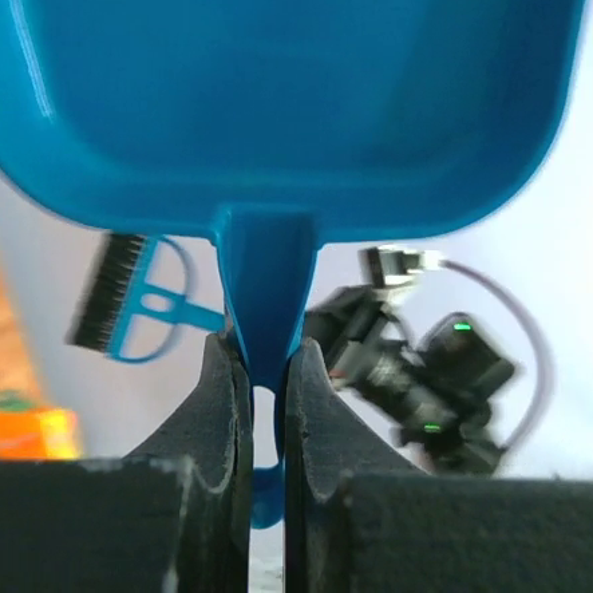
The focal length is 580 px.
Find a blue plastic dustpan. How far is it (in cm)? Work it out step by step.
Pixel: (279, 103)
Opposite edges: (3, 171), (533, 171)
Span in pixels = 533 - 3 = 530 px
Real span ≈ 10.5 cm
Depth = focal length · real span / span in pixels = 580 · 10.5 / 530 = 11.5 cm
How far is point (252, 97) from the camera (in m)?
0.127
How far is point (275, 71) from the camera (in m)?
0.125
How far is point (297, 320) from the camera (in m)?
0.122
